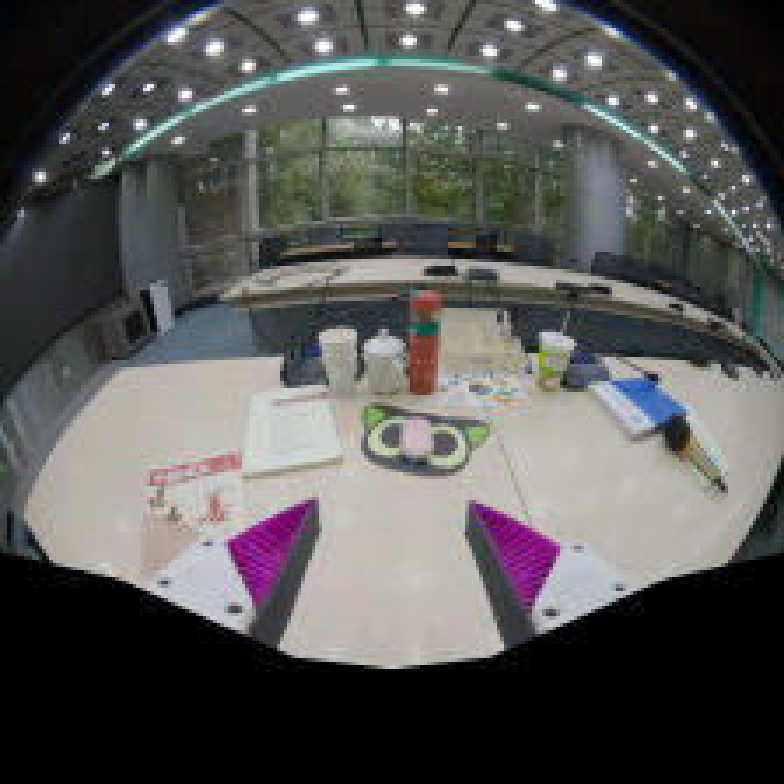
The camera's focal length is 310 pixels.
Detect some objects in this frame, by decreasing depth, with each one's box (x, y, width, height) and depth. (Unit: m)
- beige box: [438, 308, 90, 66]; 0.786 m
- sticker sheet: [438, 374, 90, 32]; 0.694 m
- white cup: [364, 354, 42, 38]; 0.646 m
- white cup: [322, 357, 35, 42]; 0.644 m
- white lidded mug: [364, 329, 42, 63]; 0.621 m
- white lidded mug: [318, 326, 39, 73]; 0.598 m
- white cup: [318, 326, 39, 34]; 0.598 m
- red bottle: [410, 290, 31, 106]; 0.579 m
- white paper booklet: [242, 385, 101, 91]; 0.573 m
- blue and white book: [588, 378, 98, 60]; 0.566 m
- cat face mouse pad: [360, 402, 130, 78]; 0.556 m
- pink computer mouse: [399, 416, 35, 46]; 0.523 m
- sticker sheet: [144, 452, 101, 87]; 0.425 m

